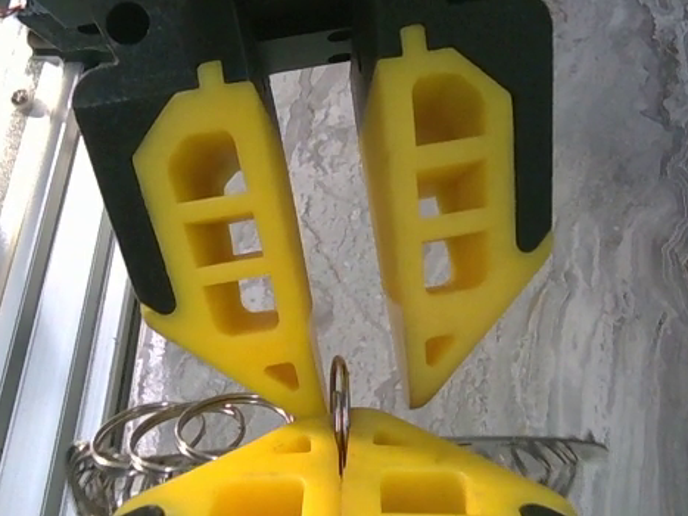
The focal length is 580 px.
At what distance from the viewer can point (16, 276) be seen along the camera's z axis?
26.9 cm

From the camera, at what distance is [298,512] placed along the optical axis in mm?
74

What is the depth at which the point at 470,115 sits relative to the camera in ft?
0.29

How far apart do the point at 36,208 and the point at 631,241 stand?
0.29 metres

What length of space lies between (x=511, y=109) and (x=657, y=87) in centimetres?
28.0

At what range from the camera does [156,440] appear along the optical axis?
0.804 ft

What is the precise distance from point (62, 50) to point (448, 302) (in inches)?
11.80

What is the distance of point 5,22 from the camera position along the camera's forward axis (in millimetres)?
322

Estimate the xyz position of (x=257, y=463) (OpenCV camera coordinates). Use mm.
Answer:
(-11, 26, 76)

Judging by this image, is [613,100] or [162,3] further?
[613,100]

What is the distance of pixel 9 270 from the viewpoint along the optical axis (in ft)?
0.88

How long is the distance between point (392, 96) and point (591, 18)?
305mm

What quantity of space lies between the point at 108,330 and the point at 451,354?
205 mm

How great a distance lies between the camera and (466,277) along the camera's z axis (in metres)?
0.10

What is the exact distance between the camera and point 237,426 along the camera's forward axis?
24.7 centimetres

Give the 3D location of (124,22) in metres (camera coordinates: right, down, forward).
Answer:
(-0.033, -0.035, 0.083)

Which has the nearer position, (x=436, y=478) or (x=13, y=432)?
(x=436, y=478)

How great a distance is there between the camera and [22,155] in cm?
29.2

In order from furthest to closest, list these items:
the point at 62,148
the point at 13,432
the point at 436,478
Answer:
the point at 62,148 → the point at 13,432 → the point at 436,478

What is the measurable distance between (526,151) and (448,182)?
1.4 centimetres

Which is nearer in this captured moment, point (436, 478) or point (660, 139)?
point (436, 478)

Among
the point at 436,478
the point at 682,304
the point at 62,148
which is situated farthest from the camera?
the point at 62,148

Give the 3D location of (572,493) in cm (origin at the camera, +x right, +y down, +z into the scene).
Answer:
(9.3, 9.5, 24.0)
